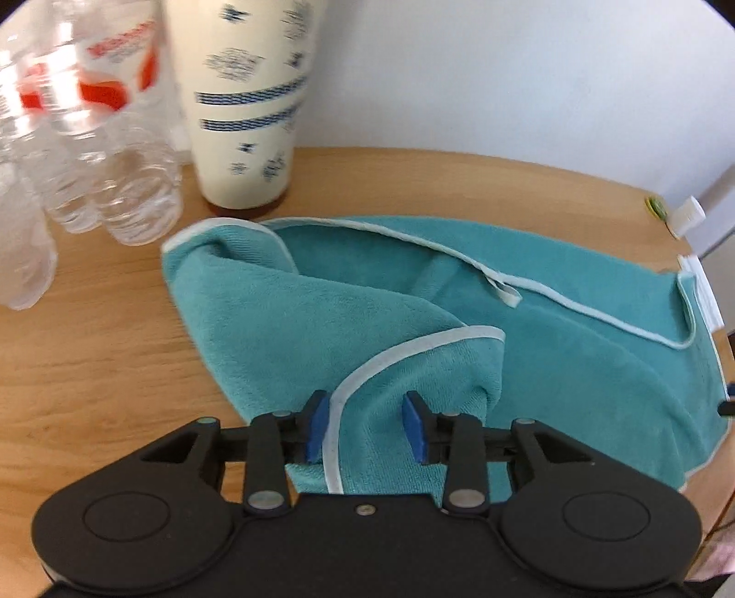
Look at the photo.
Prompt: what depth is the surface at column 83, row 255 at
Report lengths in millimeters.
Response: I'd say 186 mm.

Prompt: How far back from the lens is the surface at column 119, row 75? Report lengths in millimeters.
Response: The depth is 98 mm.

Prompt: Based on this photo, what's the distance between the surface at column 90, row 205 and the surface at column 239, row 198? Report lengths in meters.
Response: Roughly 0.114 m in a straight line.

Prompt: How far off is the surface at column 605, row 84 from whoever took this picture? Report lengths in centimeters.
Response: About 23.6 cm from the camera.

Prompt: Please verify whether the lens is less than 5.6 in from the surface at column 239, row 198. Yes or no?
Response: no

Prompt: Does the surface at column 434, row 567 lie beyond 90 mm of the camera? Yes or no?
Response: no

